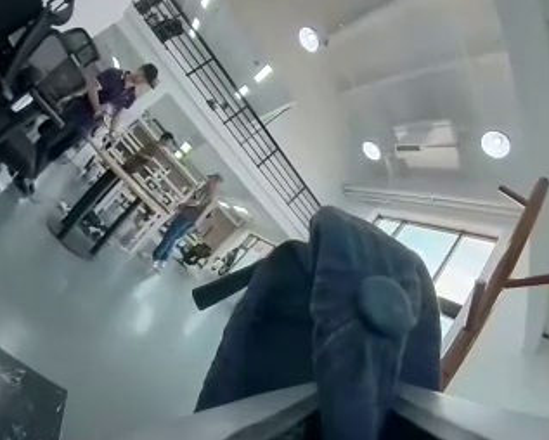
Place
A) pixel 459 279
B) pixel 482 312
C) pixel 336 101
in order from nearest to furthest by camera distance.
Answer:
pixel 482 312
pixel 459 279
pixel 336 101

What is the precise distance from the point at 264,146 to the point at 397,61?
3.80 m

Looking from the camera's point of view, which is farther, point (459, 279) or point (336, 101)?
point (336, 101)

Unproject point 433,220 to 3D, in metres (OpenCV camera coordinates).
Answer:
(3.621, -0.043, 5.235)

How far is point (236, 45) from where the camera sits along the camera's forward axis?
23.288ft

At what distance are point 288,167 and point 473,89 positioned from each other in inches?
187.12

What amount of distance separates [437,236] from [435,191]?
1.08 meters

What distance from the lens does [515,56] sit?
2.831 ft

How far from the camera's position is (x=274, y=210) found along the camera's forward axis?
6.88 metres

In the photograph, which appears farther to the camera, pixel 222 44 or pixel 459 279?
pixel 222 44

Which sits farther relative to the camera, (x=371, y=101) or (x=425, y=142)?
(x=371, y=101)

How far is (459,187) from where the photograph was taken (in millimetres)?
4775

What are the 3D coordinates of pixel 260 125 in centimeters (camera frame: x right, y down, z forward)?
(-40.2, -236.9, 659.4)

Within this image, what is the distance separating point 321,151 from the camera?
7.38m

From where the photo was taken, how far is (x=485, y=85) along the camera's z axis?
11.852ft

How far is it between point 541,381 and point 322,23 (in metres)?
8.90

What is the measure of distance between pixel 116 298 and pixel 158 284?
131.6 cm

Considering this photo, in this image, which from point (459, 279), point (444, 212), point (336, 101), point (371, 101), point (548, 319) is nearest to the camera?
point (548, 319)

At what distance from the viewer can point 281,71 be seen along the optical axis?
22.075 ft

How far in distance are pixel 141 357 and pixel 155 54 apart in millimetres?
6093

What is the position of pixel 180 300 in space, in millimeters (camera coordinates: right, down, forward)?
(-1360, 1107, 3667)

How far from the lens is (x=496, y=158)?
4.18 m

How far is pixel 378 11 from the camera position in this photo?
450.3cm
